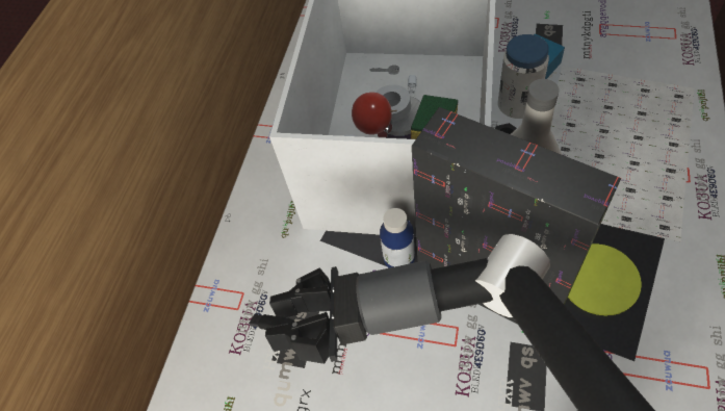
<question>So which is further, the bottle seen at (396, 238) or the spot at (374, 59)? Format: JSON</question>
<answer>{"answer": "spot at (374, 59)"}</answer>
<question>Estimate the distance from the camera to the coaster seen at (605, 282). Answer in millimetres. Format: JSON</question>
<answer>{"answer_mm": 803}</answer>
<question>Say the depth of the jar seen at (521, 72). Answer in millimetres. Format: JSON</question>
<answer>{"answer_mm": 881}</answer>
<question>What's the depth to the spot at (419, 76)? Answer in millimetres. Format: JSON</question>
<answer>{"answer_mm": 1041}</answer>
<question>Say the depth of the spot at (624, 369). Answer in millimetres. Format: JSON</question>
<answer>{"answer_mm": 744}</answer>
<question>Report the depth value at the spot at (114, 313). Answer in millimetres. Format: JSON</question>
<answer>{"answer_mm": 840}</answer>
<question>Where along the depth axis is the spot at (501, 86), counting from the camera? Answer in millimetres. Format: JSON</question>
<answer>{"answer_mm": 939}</answer>
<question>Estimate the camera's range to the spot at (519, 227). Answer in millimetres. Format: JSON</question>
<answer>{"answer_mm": 602}</answer>
